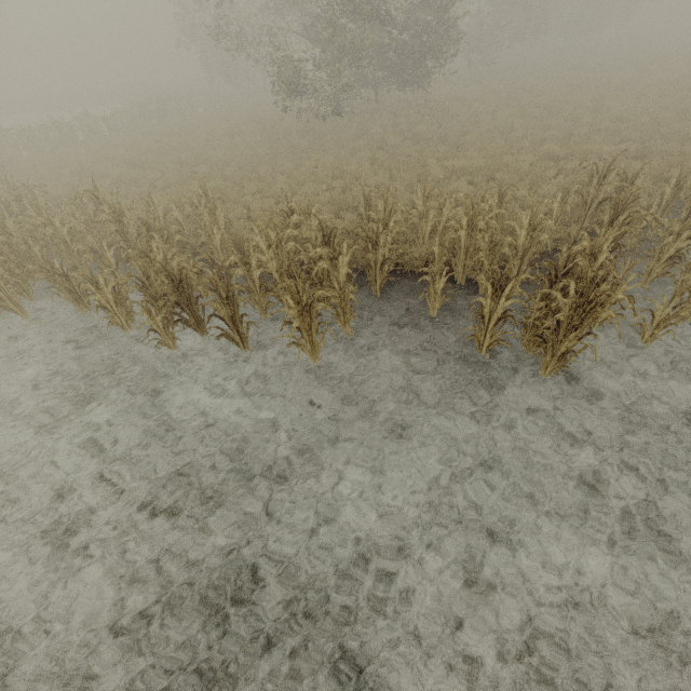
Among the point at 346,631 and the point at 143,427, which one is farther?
the point at 143,427

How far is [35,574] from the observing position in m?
4.27

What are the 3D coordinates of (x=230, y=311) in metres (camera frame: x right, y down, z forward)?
(-2.05, -0.61, 6.16)

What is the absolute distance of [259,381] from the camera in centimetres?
627

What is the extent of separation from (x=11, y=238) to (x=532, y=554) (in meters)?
12.9

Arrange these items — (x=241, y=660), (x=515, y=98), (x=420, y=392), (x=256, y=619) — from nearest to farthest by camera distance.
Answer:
(x=241, y=660) < (x=256, y=619) < (x=420, y=392) < (x=515, y=98)

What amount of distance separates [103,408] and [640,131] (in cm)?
2085

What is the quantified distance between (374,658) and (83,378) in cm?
682

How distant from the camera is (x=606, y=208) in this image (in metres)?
7.18

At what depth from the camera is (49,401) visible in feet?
21.1

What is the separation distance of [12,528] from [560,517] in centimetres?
721

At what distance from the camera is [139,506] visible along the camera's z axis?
478 cm

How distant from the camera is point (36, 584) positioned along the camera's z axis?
13.7ft

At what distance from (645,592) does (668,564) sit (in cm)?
47

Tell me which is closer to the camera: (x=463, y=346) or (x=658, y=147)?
(x=463, y=346)

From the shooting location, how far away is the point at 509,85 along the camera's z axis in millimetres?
25172

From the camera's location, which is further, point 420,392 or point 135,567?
point 420,392

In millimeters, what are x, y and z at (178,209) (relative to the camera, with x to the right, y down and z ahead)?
(-4862, -3949, 10070)

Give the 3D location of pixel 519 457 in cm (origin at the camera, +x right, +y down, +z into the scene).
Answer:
(242, 155, 480)

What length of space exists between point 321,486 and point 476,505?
6.67 ft

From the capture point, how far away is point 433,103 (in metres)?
22.1

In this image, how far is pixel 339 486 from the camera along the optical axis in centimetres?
472

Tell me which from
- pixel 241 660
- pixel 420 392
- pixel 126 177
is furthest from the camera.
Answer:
pixel 126 177
